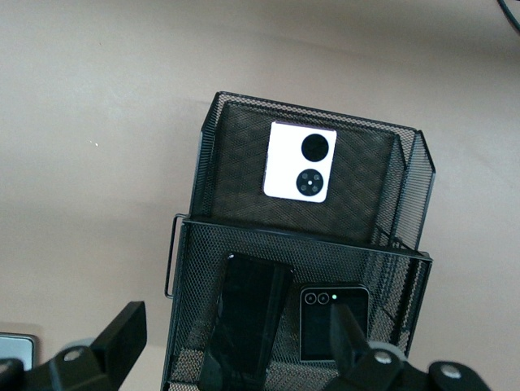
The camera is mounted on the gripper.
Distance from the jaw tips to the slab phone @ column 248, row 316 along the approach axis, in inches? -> 6.0
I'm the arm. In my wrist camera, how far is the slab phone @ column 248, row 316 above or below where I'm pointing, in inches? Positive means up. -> -3.3
